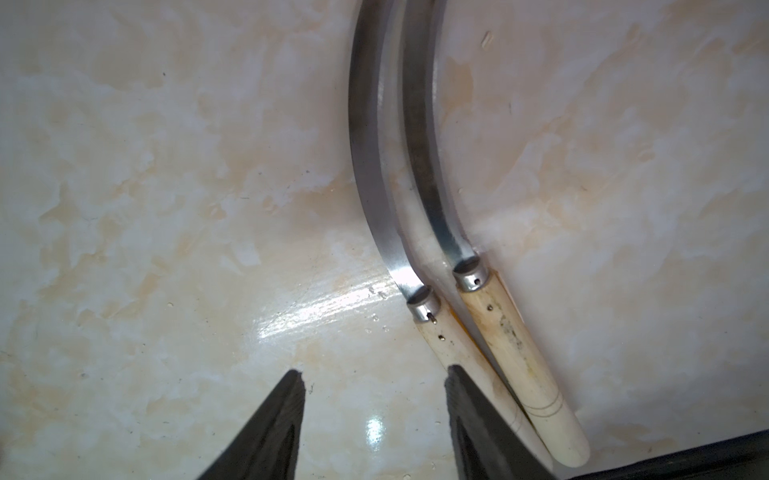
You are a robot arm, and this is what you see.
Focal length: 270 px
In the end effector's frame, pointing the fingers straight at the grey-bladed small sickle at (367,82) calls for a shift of 0.5 centimetres to the left and 9.0 centimetres up.
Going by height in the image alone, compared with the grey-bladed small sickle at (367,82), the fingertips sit lower.
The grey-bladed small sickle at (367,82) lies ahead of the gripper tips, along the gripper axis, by 8.0 centimetres.
